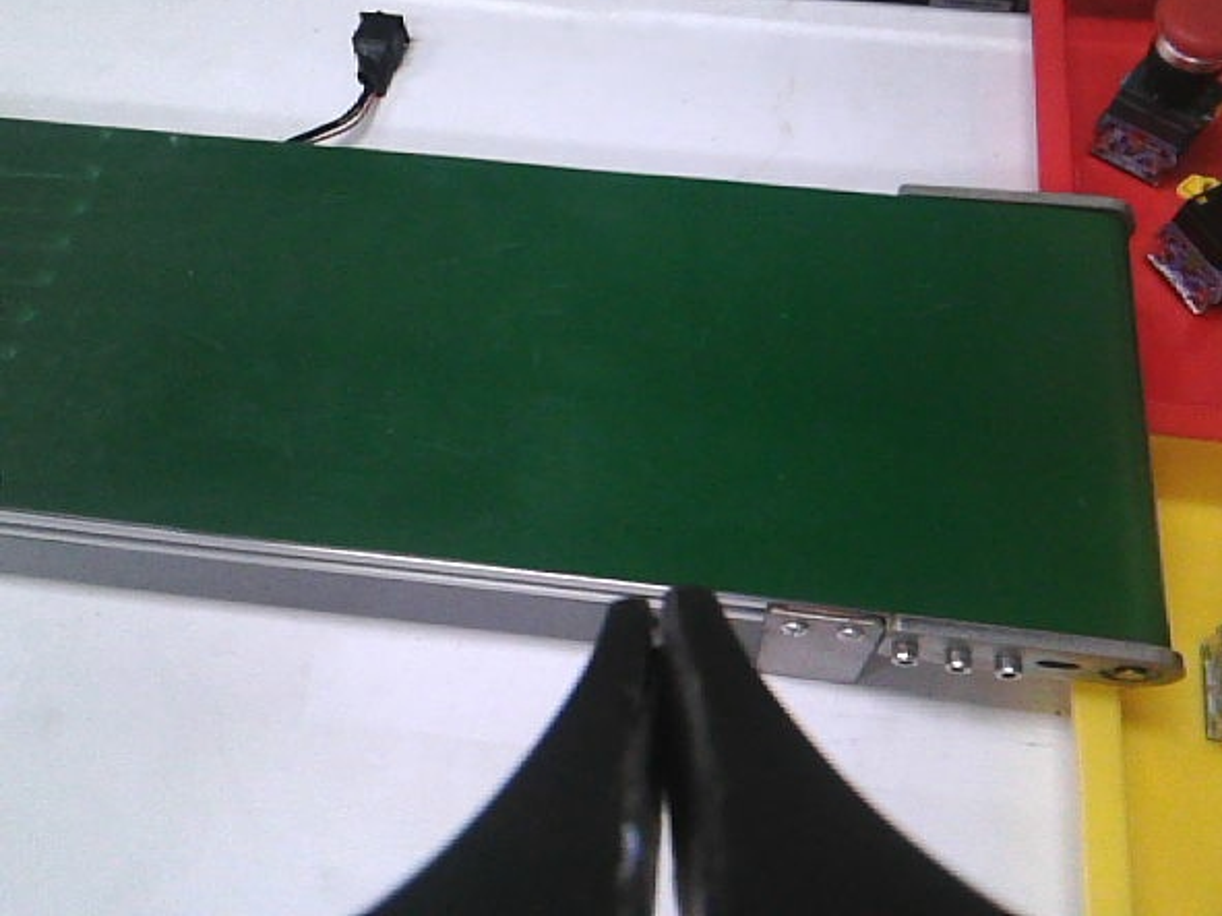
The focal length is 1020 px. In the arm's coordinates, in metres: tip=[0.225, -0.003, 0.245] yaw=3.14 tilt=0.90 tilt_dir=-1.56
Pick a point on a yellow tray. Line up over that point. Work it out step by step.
Yellow tray: pixel (1202, 828)
Spot straight below the gripper: (696, 861)
Offset right in the image: about 0.157 m
Offset up in the image: about 0.015 m
Image right, in the arm's axes = (cos(yaw), sin(yaw)) = (cos(3.14), sin(3.14)) = (-1.000, 0.002)
Image up, in the arm's axes = (-sin(yaw), cos(yaw)) = (-0.002, -1.000)
Move = offset right * image right + offset up * image up = 0.157 * (-1.000, 0.002) + 0.015 * (-0.002, -1.000) = (-0.157, -0.015) m
Target = tip + move = (0.225, -0.003) + (-0.157, -0.015) = (0.068, -0.018) m
Distance to move = sqrt((-0.157)^2 + (-0.015)^2) = 0.158 m
Lined up before the move (within 0.02 m)? 0.158 >= 0.02, so no
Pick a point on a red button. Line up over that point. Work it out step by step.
Red button: pixel (1210, 21)
Spot straight below the gripper: (696, 861)
Offset right in the image: about 0.198 m
Offset up in the image: about 0.277 m
Image right, in the arm's axes = (cos(yaw), sin(yaw)) = (cos(3.14), sin(3.14)) = (-1.000, 0.002)
Image up, in the arm's axes = (-sin(yaw), cos(yaw)) = (-0.002, -1.000)
Move = offset right * image right + offset up * image up = 0.198 * (-1.000, 0.002) + 0.277 * (-0.002, -1.000) = (-0.199, -0.277) m
Target = tip + move = (0.225, -0.003) + (-0.199, -0.277) = (0.026, -0.280) m
Distance to move = sqrt((-0.199)^2 + (-0.277)^2) = 0.341 m
Lined up before the move (within 0.02 m)? 0.341 >= 0.02, so no
